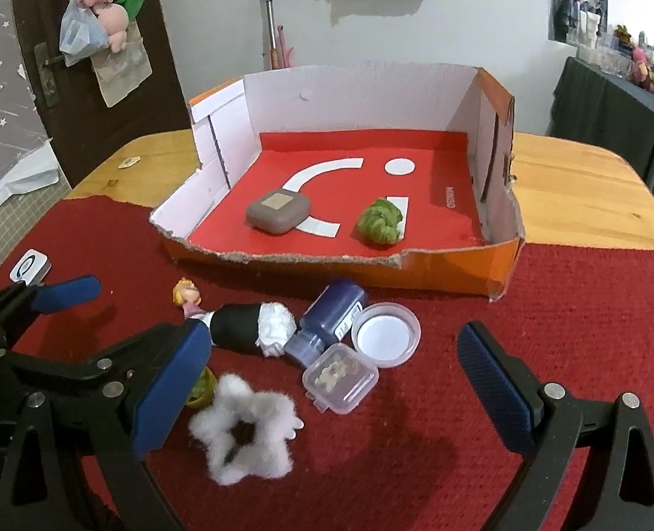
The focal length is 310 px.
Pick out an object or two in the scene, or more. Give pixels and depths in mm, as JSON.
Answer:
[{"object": "box", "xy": [496, 266], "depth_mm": 167}]

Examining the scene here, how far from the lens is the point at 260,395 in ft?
0.51

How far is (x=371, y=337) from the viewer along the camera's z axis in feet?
0.61

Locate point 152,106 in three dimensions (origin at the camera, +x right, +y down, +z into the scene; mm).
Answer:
(-854, -746, 1202)

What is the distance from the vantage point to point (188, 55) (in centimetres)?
119.6

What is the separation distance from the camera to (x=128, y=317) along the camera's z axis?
22.4cm

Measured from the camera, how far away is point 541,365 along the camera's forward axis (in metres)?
0.15

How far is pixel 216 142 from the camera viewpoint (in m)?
0.30

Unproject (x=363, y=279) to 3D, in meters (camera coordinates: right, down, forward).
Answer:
(0.023, 0.009, 0.198)

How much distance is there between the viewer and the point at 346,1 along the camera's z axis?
0.89 m

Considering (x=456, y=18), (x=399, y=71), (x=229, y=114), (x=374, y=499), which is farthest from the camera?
(x=456, y=18)

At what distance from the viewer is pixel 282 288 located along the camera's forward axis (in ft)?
0.75

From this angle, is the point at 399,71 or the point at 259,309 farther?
the point at 399,71

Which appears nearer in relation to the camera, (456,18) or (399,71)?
(399,71)

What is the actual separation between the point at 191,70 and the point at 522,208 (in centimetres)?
162.9

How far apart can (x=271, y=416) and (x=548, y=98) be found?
4.748 ft

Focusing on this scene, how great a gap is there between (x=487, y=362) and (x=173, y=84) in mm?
1761

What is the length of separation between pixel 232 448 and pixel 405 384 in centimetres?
10.2
